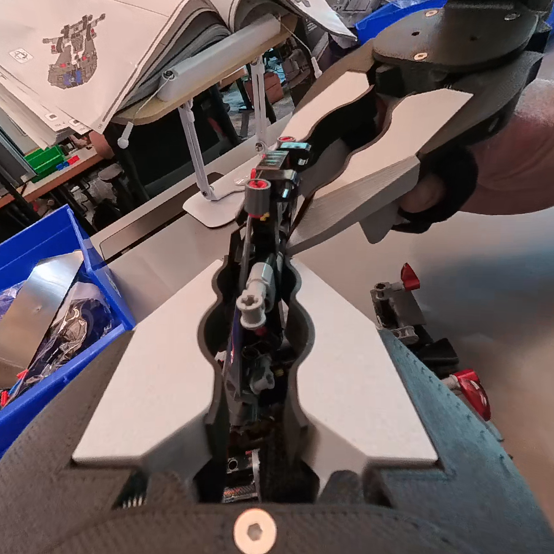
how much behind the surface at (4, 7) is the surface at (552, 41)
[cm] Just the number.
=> 17.3
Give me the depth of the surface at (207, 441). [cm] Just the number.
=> 6.8
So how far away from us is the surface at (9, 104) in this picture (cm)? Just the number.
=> 32.2
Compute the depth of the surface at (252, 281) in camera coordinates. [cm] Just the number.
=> 10.4
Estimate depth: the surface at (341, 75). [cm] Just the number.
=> 19.1
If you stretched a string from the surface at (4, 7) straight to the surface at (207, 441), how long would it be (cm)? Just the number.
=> 48.9
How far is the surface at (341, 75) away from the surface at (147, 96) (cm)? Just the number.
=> 27.1
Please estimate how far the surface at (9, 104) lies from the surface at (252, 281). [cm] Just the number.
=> 37.1
